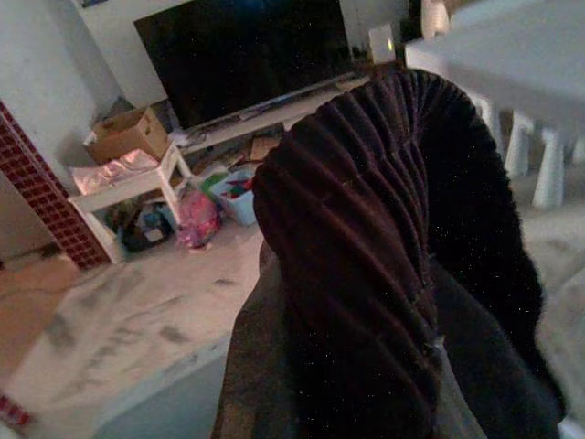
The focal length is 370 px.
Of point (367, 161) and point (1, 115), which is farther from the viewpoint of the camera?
point (1, 115)

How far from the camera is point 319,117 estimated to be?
67 mm

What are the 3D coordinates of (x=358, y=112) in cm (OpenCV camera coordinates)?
(1.1, -2.0, 6.8)

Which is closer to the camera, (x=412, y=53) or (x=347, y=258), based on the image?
(x=347, y=258)

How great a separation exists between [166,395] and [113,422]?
49mm

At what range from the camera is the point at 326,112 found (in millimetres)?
67

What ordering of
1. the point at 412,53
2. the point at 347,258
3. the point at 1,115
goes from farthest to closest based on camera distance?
the point at 1,115 → the point at 412,53 → the point at 347,258

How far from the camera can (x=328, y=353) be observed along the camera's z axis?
6.0 centimetres

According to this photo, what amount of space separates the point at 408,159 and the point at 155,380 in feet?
1.104

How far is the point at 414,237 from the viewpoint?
2.64 inches

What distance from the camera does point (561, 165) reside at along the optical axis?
3.906 feet

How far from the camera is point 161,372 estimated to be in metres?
0.339

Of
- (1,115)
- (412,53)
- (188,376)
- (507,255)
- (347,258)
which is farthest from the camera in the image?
(1,115)

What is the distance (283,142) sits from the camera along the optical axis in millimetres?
67

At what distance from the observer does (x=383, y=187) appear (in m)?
0.066

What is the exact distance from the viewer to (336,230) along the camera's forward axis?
61 millimetres

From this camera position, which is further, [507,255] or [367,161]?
[507,255]

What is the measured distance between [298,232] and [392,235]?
0.016 metres

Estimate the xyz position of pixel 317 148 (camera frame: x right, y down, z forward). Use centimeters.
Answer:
(0.4, -1.2, 6.5)

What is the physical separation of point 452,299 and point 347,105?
71mm

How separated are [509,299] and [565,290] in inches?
43.72

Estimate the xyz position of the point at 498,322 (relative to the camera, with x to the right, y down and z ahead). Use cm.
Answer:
(6.6, 3.4, 12.2)
